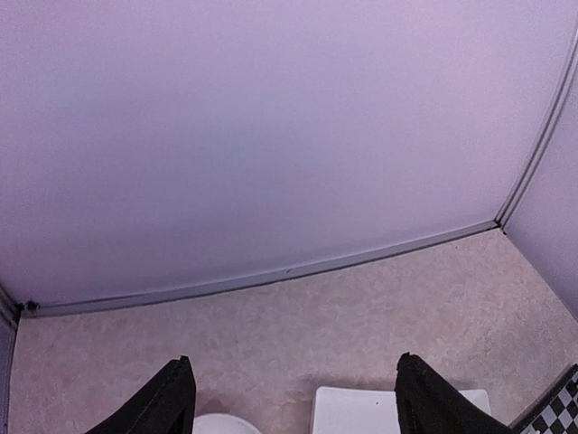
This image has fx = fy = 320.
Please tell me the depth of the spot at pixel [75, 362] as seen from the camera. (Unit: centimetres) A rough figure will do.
37 cm
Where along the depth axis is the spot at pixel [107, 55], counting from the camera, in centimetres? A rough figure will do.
27 cm
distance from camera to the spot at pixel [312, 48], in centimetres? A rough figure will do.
34 cm
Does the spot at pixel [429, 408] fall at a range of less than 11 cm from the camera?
yes
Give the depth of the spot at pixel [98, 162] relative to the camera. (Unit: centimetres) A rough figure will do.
34 cm
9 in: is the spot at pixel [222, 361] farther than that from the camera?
yes
